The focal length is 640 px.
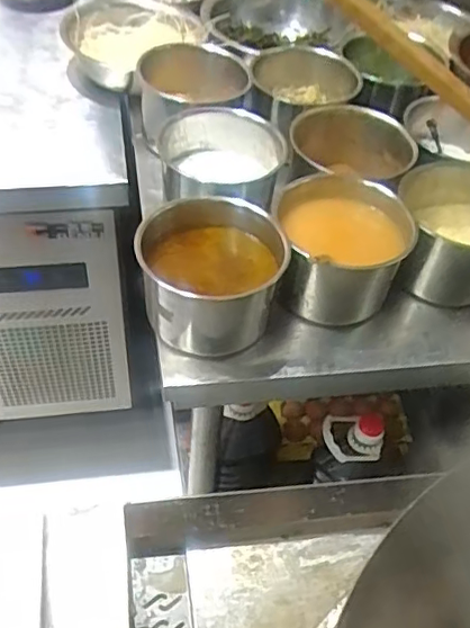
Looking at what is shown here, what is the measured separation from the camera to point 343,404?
1338mm

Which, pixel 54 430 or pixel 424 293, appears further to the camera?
pixel 54 430

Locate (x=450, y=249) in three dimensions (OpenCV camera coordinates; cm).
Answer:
(27.6, -8.2, 84.0)

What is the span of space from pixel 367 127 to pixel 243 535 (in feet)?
2.04

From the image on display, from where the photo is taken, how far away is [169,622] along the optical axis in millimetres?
584

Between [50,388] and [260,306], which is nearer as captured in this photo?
[260,306]

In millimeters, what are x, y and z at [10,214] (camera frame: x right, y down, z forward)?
(-342, -150, 982)

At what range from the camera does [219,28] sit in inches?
47.06

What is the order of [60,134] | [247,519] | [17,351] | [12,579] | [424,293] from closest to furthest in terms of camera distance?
1. [247,519]
2. [424,293]
3. [60,134]
4. [17,351]
5. [12,579]

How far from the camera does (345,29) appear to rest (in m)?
1.28

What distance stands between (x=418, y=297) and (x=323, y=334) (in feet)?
0.50

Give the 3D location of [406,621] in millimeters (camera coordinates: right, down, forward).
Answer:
(113, 202, 409)

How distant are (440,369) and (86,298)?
0.64m

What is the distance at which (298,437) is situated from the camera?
1.30 m

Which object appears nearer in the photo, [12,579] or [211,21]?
[211,21]

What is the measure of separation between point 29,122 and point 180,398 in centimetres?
57.9

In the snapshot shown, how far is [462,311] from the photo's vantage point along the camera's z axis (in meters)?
0.90

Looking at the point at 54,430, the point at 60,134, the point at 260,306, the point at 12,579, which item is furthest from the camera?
the point at 54,430

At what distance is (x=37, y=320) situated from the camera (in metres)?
1.17

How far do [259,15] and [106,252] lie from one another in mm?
562

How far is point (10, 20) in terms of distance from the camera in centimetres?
145.4

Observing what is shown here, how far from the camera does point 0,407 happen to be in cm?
132.8

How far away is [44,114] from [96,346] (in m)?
0.44
